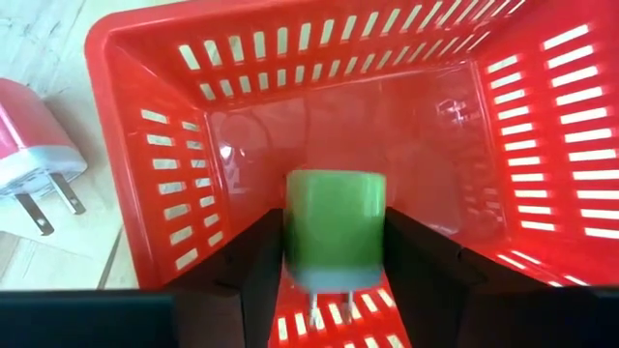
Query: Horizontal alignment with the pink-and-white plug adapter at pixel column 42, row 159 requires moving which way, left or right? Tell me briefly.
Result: I'm going with left.
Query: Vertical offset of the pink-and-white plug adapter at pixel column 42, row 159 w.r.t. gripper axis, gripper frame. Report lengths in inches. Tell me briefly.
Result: Approximately 1.0 in up.
